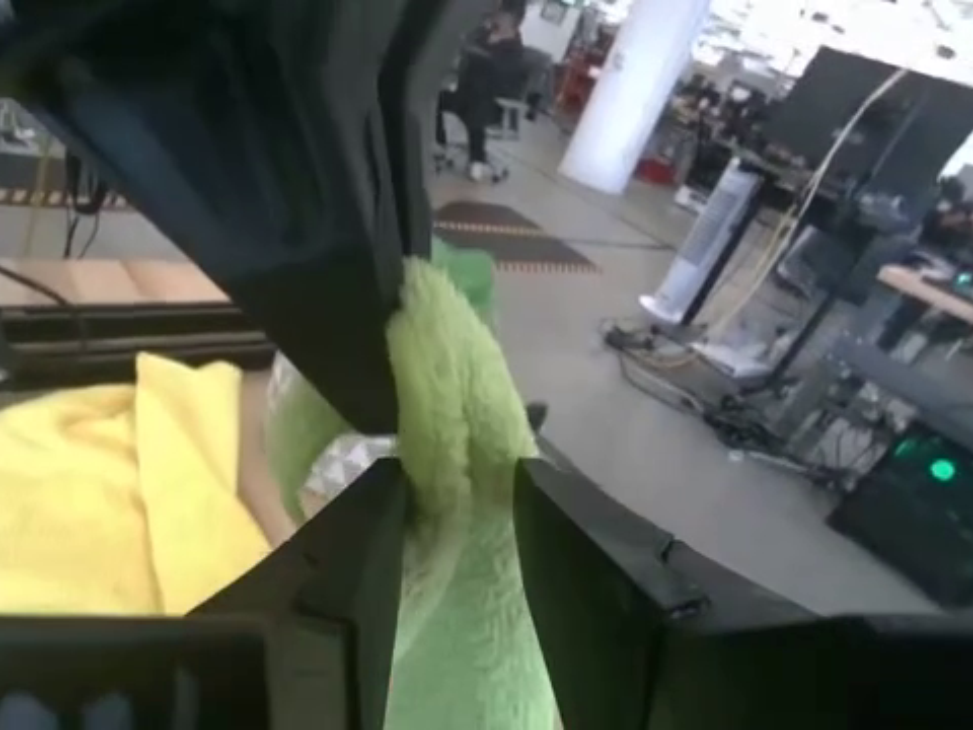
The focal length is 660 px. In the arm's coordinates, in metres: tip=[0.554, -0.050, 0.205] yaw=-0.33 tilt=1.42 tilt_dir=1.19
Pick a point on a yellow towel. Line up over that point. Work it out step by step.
Yellow towel: pixel (61, 514)
Spot straight below the gripper: (460, 480)
Offset right in the picture: about -0.120 m
Offset up in the picture: about 0.171 m (measured parallel to the ground, though from here the point appears below the landing spot)
Picture right, in the arm's axes = (cos(yaw), sin(yaw)) = (cos(-0.33), sin(-0.33)) = (0.946, -0.324)
Picture up, in the arm's axes = (-sin(yaw), cos(yaw)) = (0.324, 0.946)
Move = offset right * picture right + offset up * picture up = -0.120 * (0.946, -0.324) + 0.171 * (0.324, 0.946) = (-0.058, 0.201) m
New position = tip + move = (0.554, -0.050) + (-0.058, 0.201) = (0.496, 0.151) m
Length of the move = sqrt((-0.058)^2 + 0.201^2) = 0.209 m
Already lined up (within 0.02 m)? 0.209 >= 0.02, so no
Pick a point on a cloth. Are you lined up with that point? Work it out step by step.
Cloth: pixel (471, 682)
Spot straight below the gripper: (460, 480)
Offset right in the picture: about 0.017 m
Offset up in the picture: about -0.008 m
Picture right, in the arm's axes = (cos(yaw), sin(yaw)) = (cos(-0.33), sin(-0.33)) = (0.946, -0.324)
Picture up, in the arm's axes = (-sin(yaw), cos(yaw)) = (0.324, 0.946)
Move = offset right * picture right + offset up * picture up = 0.017 * (0.946, -0.324) + (-0.008) * (0.324, 0.946) = (0.013, -0.013) m
New position = tip + move = (0.554, -0.050) + (0.013, -0.013) = (0.567, -0.063) m
Length of the move = sqrt(0.013^2 + (-0.013)^2) = 0.018 m
Lined up (within 0.02 m)? 0.018 < 0.02, so yes
